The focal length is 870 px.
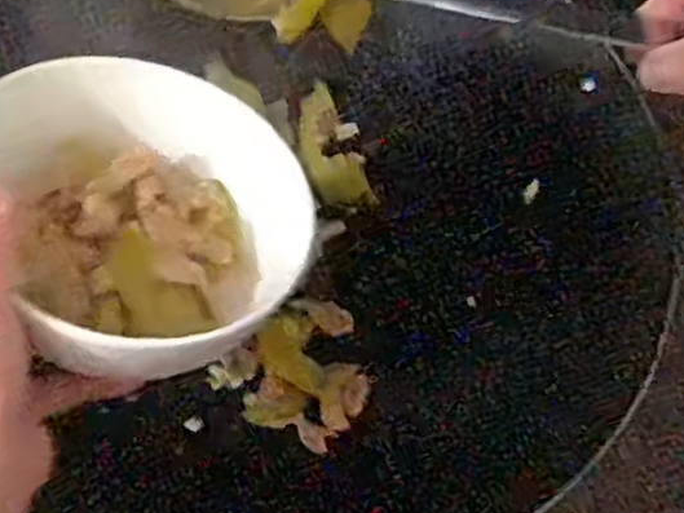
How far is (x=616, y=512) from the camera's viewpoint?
1.960ft

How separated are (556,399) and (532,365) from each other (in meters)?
0.028

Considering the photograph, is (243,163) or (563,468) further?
(563,468)

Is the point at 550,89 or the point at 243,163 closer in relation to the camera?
the point at 243,163

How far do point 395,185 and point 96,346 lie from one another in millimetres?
332

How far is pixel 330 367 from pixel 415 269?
0.130 m

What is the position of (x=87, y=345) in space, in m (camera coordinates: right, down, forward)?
(-0.098, 0.034, 0.328)

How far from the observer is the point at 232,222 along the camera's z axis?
16.94 inches

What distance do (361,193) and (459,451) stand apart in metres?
0.190

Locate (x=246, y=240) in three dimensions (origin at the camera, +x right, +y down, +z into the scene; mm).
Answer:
(-48, -7, 429)

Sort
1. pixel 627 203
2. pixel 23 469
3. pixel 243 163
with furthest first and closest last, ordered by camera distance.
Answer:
pixel 627 203 > pixel 243 163 > pixel 23 469

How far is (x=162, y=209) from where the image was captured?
1.377ft

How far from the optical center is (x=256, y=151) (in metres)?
0.421

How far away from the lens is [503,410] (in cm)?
59.4

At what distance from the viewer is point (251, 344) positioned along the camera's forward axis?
0.525 metres

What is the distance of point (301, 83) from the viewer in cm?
62.4

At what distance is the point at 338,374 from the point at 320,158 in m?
0.170

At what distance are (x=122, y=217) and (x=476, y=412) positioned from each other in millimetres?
300

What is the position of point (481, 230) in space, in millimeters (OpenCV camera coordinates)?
(95, -17, 611)

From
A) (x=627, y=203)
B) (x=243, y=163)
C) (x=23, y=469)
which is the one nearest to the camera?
(x=23, y=469)

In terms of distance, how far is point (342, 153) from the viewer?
0.613 metres

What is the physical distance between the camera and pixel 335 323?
557 mm
